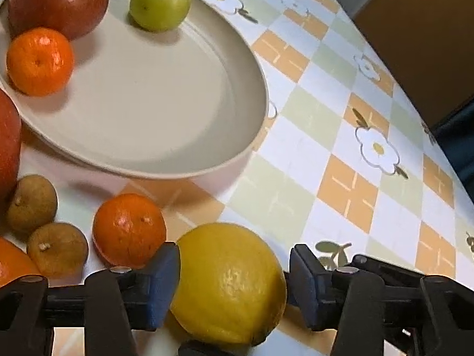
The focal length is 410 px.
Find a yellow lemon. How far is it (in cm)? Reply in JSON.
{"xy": [229, 282], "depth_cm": 15.2}
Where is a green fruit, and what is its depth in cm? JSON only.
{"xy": [159, 1], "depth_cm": 27.6}
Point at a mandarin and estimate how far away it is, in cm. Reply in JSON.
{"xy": [40, 61], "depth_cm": 19.7}
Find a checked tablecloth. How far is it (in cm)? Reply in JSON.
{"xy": [351, 181], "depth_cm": 32.8}
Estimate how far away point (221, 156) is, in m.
0.25
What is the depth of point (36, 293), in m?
0.09
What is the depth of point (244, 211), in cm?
25.6
